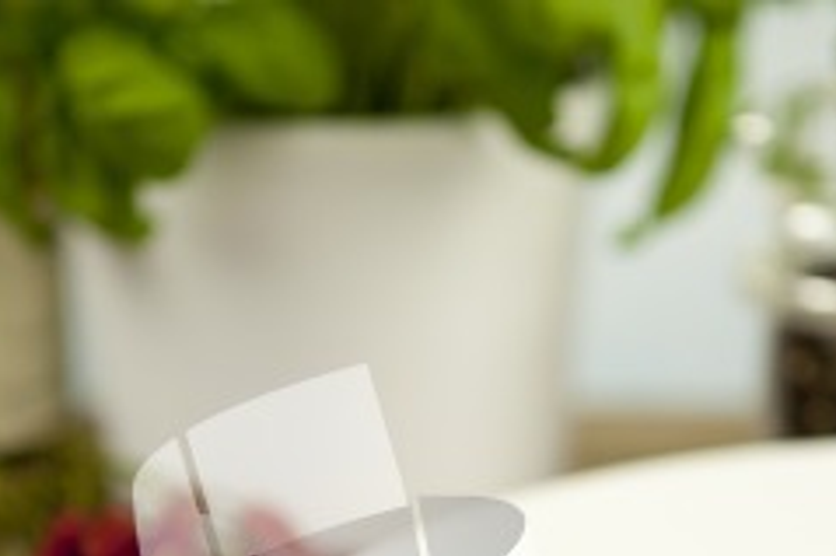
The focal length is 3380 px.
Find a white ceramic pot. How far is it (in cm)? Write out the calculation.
Location: (344, 291)
Opposite edges: (68, 288), (568, 291)
Span in pixels = sqrt((568 - 68)^2 + (291 - 288)^2) = 500 px
True span: about 12.4 cm
Distance = focal length * true span / span in pixels = 3380 * 12.4 / 500 = 83.8 cm
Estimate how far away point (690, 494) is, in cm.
70.5
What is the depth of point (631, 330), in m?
1.06
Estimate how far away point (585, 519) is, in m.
0.69
